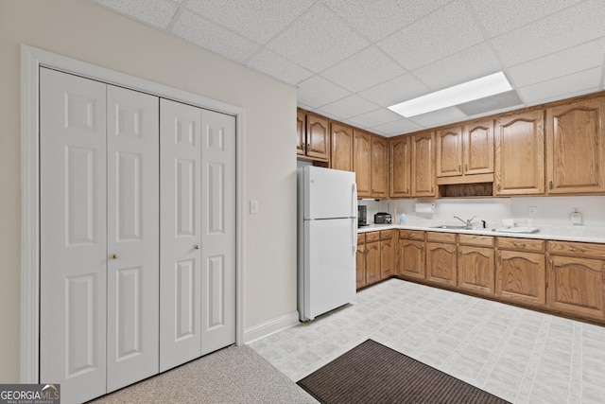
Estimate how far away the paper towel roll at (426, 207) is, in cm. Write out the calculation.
Edge pixels: (414, 207), (434, 208)
Physical size ~ 34.7 cm
Size in pixels = sqrt((434 - 414)**2 + (208 - 207)**2) = 20 px
Focal length ~ 260 px
Depth = focal length * physical size / size in pixels = 260 * 34.7 / 20 = 451.1 cm
